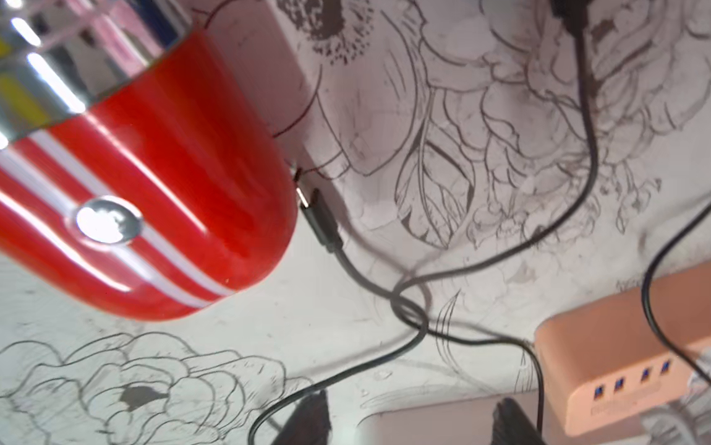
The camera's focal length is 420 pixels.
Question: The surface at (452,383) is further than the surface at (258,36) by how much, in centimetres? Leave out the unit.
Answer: 11.0

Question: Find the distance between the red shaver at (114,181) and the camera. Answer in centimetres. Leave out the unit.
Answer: 7.8

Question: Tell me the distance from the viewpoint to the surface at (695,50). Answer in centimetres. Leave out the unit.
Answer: 11.1

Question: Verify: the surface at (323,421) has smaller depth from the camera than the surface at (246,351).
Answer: yep

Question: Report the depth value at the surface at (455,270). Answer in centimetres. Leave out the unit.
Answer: 15.7

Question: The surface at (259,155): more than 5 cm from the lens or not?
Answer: yep

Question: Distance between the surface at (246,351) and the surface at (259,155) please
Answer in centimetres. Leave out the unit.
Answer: 9.8

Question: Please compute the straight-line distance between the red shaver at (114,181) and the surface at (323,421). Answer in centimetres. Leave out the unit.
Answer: 5.7

